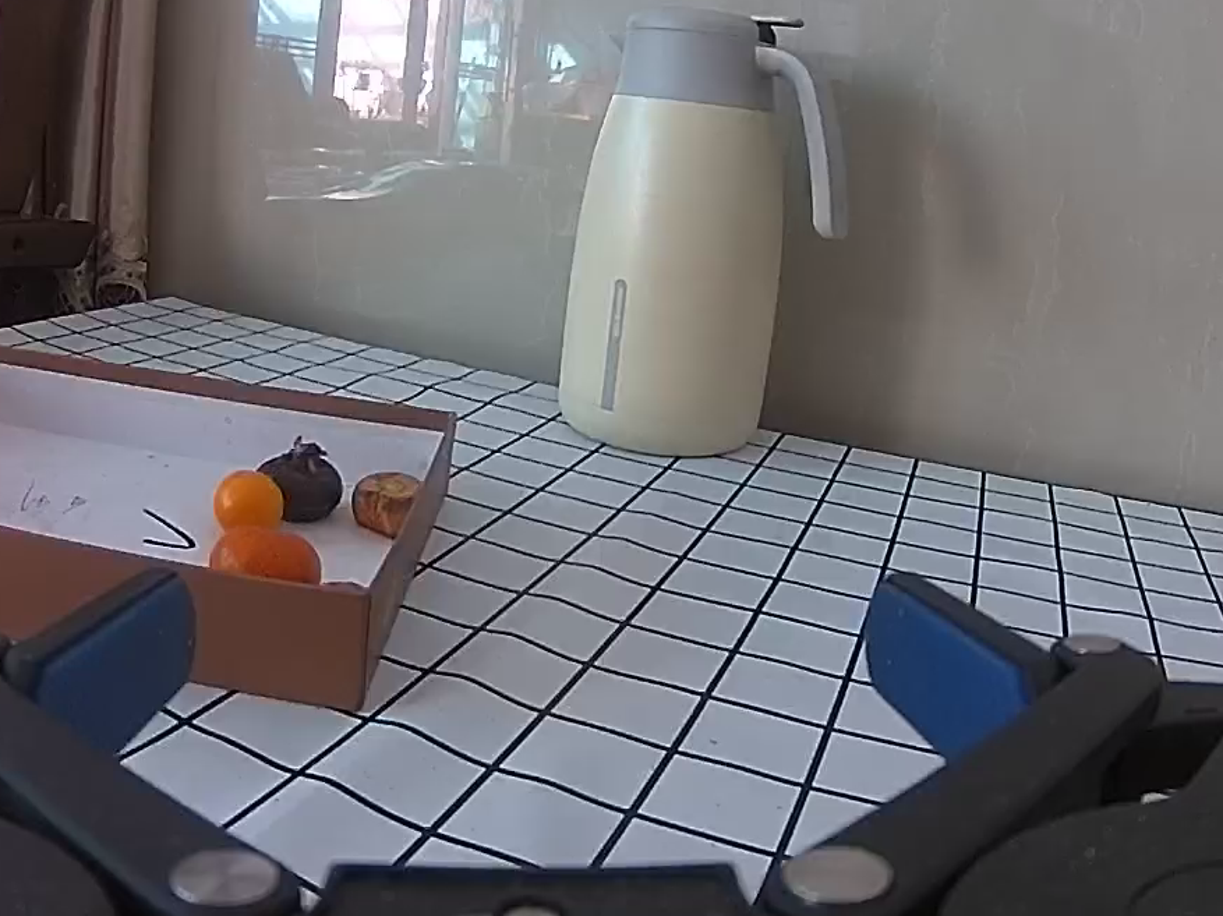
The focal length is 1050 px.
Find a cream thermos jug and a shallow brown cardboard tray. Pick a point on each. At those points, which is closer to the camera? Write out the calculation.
Cream thermos jug: pixel (679, 240), depth ≈ 62.9 cm
Shallow brown cardboard tray: pixel (307, 643), depth ≈ 33.7 cm
Depths: 33.7 < 62.9
Answer: shallow brown cardboard tray
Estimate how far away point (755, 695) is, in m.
0.382
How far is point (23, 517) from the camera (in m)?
0.450
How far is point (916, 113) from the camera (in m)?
0.693
